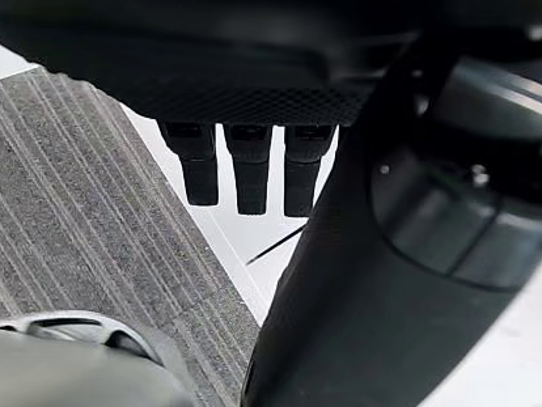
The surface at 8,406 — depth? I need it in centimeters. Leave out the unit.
9.5

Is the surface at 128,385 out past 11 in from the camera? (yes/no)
No.

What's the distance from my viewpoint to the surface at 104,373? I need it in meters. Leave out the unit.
0.138

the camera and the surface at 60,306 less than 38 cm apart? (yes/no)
No.

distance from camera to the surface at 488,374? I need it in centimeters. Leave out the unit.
25.2

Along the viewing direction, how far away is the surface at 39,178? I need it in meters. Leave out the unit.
0.574

